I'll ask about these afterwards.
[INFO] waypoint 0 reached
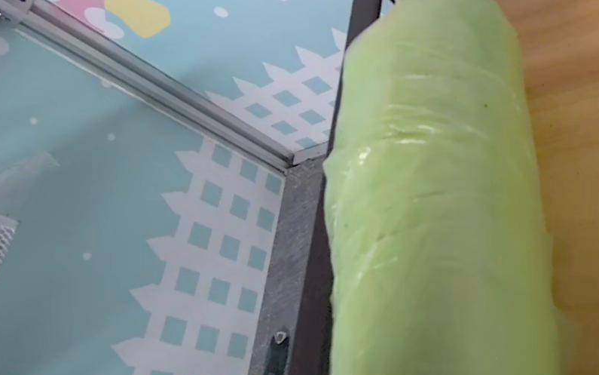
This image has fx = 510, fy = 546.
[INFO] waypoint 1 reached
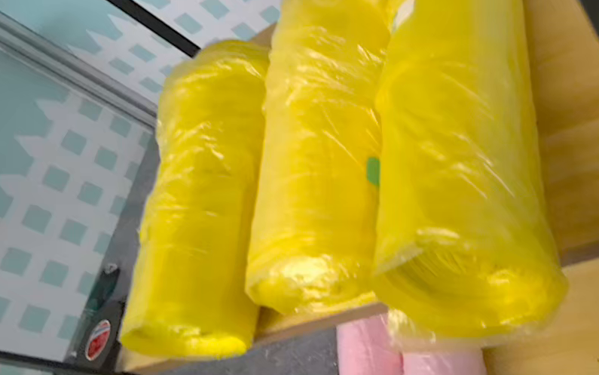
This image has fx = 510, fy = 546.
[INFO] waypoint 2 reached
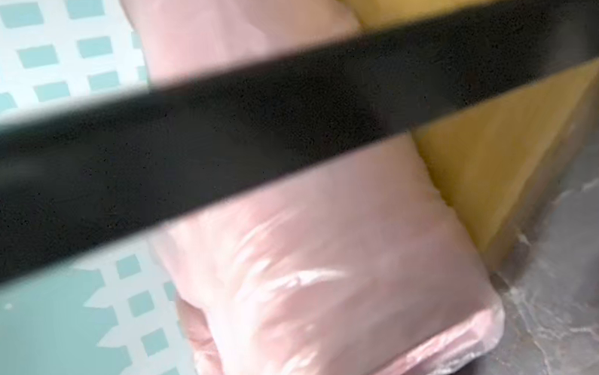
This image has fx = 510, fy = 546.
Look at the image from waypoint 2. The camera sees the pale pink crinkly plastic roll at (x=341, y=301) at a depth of 0.096 meters.
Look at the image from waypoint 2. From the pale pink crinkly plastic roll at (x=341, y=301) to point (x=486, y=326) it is 0.032 meters.
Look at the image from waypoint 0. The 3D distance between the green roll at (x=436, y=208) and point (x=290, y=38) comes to 0.572 meters.
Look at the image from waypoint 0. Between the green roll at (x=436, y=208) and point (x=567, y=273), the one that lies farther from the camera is point (x=567, y=273).
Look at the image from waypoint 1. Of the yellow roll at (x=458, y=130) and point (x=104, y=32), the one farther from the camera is point (x=104, y=32).
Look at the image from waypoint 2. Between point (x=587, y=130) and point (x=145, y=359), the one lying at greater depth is point (x=145, y=359).
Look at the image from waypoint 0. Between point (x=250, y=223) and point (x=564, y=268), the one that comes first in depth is point (x=564, y=268).
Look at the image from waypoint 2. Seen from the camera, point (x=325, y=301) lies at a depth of 0.097 meters.
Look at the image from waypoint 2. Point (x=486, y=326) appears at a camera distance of 0.101 meters.
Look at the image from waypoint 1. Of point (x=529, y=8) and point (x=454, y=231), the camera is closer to point (x=454, y=231).
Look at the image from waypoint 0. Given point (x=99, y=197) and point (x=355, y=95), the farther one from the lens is point (x=99, y=197).
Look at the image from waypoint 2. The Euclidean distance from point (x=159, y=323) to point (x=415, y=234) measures 0.838 meters.
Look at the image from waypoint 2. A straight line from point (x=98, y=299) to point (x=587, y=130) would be 0.893 meters long.
